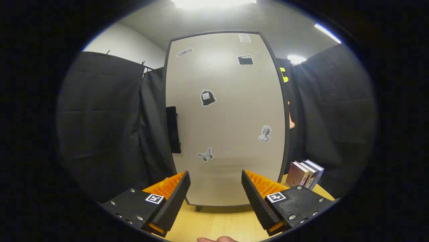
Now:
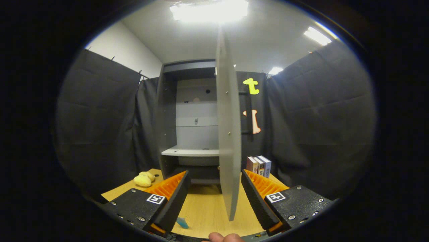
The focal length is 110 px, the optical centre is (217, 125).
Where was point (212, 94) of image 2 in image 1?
hidden
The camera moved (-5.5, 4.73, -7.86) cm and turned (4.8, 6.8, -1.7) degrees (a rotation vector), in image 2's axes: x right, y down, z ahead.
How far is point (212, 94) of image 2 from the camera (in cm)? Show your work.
In image 1: hidden, so can't triangulate
Depth: about 82.0 cm
